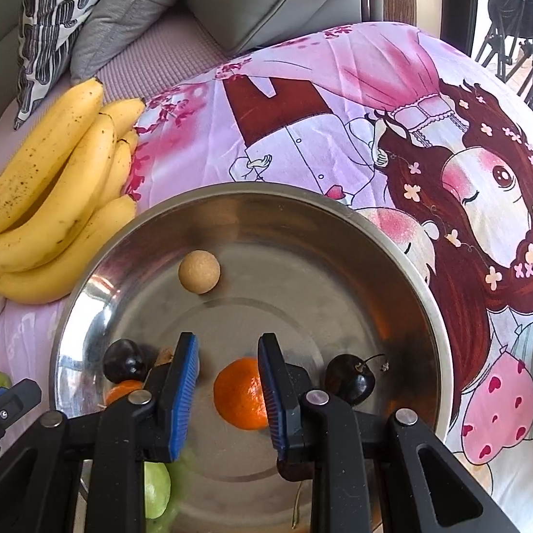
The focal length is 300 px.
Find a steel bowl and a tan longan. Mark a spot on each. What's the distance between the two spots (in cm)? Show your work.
Steel bowl: pixel (309, 272), depth: about 17.1 cm
Tan longan: pixel (198, 269), depth: about 17.5 cm
Gap in the image plane: about 6.5 cm
Depth gap = 17.5 - 17.1 = 0.4 cm
Total distance = sqrt(gap in the image plane^2 + depth gap^2) = sqrt(6.5^2 + 0.4^2) = 6.5 cm
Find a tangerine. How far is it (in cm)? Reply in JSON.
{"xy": [238, 400], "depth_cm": 13.0}
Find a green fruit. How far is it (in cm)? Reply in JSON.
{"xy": [155, 472], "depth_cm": 13.4}
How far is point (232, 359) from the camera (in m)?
0.171
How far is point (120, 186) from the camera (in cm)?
24.2
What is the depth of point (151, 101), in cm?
31.0
